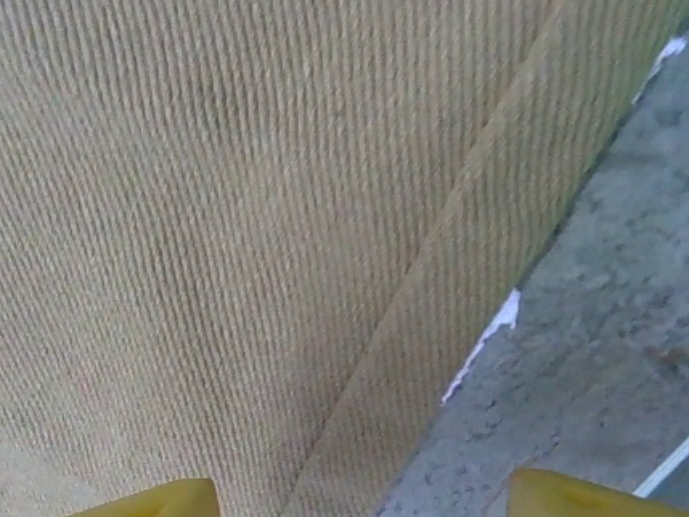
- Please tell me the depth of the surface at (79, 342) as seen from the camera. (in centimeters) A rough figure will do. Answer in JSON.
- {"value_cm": 10}
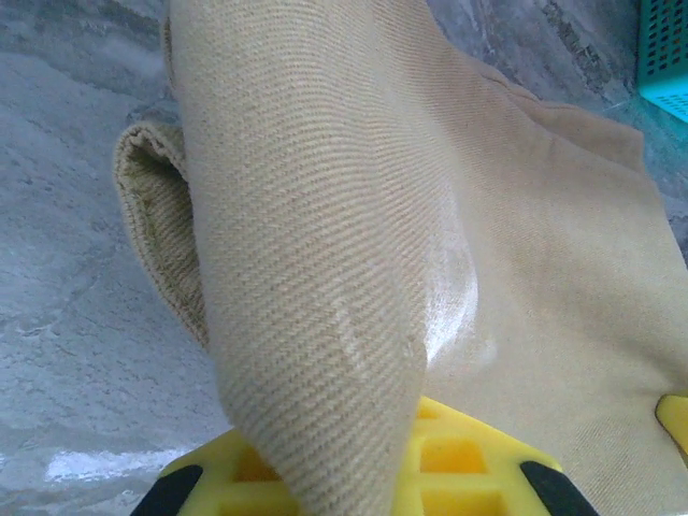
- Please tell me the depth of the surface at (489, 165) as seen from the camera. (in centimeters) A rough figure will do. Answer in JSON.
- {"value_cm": 20}
